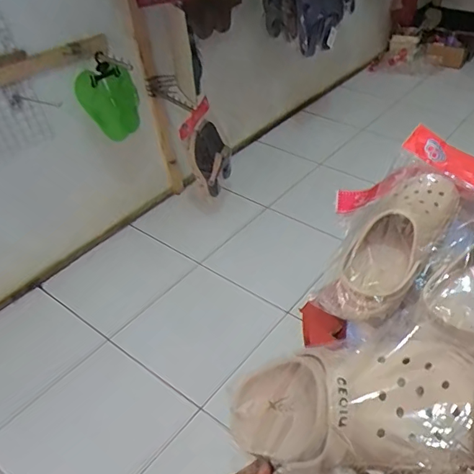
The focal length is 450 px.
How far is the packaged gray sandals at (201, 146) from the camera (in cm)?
168.3
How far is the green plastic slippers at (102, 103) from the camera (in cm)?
148.3
